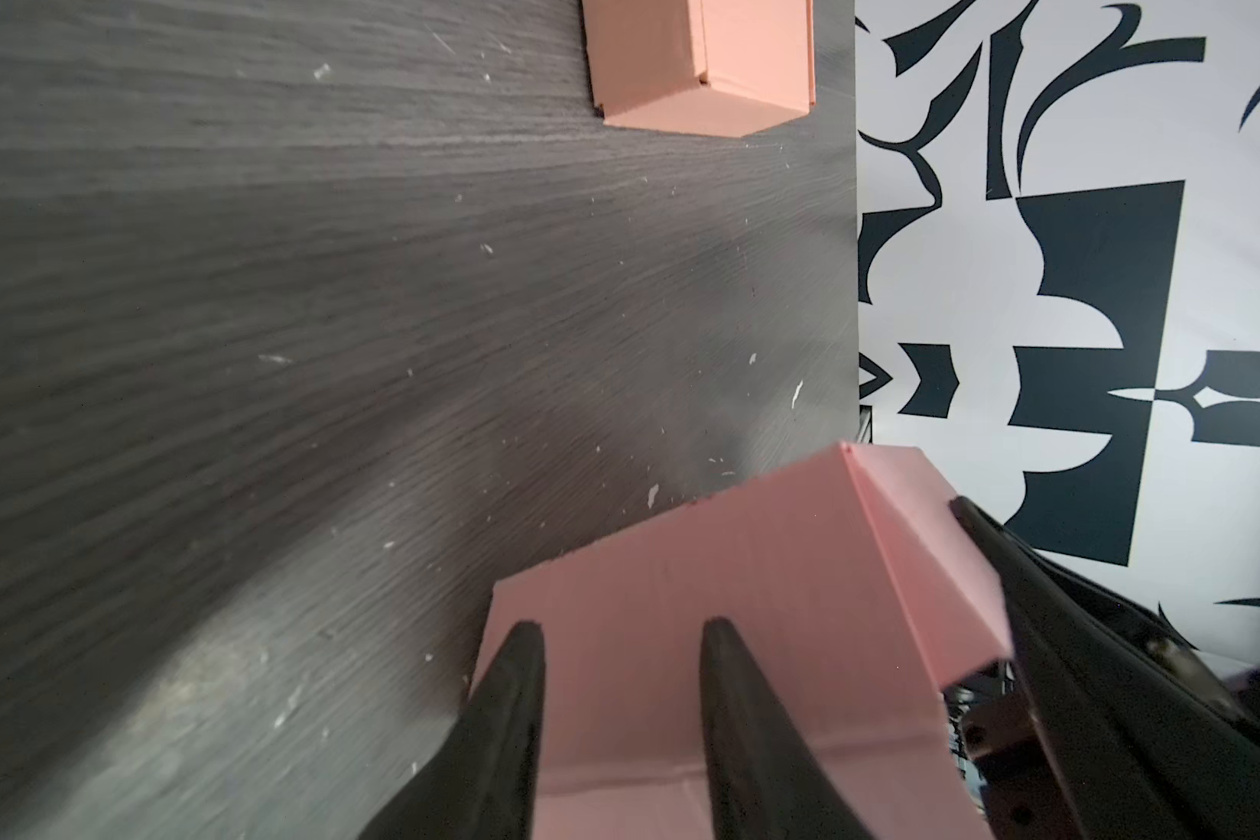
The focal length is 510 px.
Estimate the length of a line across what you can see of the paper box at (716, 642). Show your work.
Physical span ≈ 12.2 cm
Endpoints: (483, 642), (1010, 642)
Apparent span = 1010 - 483 = 527 px
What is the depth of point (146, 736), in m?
0.09
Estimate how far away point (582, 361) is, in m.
0.19
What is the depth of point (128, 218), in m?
0.08
